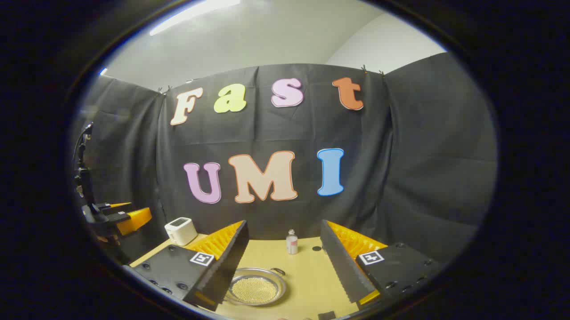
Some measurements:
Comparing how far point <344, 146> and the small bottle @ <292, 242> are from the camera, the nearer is the small bottle @ <292, 242>.
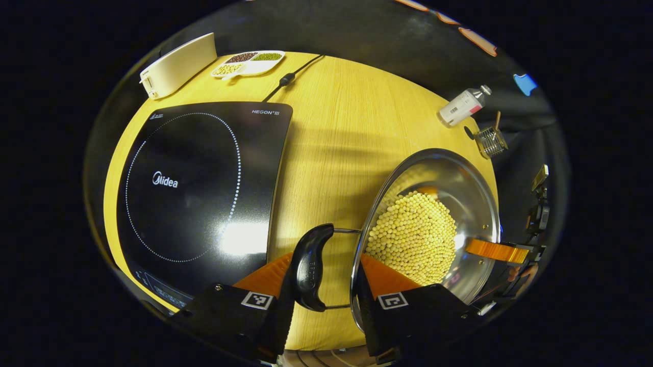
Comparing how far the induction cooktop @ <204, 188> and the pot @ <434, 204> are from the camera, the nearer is the induction cooktop.
